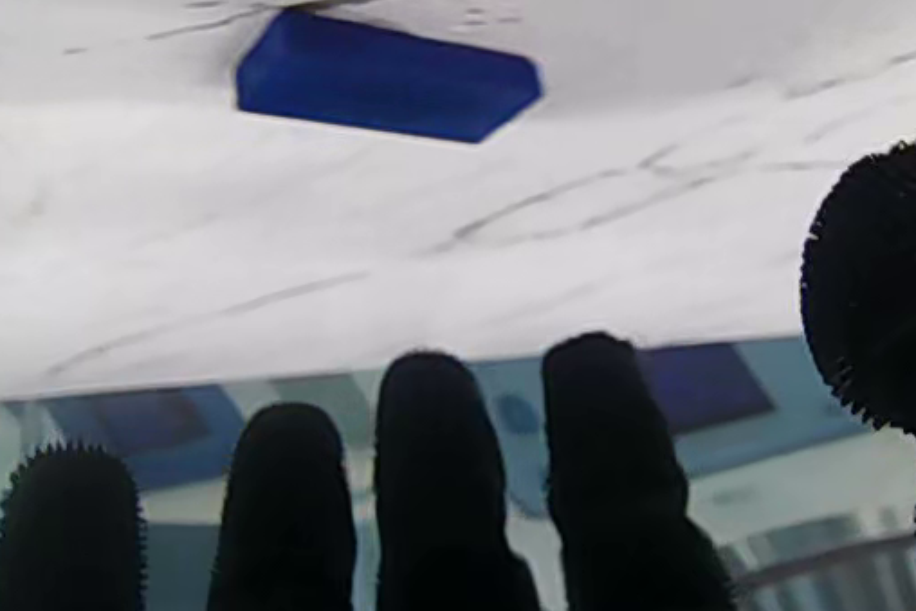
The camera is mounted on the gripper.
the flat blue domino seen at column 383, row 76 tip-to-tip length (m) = 0.04
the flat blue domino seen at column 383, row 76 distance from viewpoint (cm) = 14
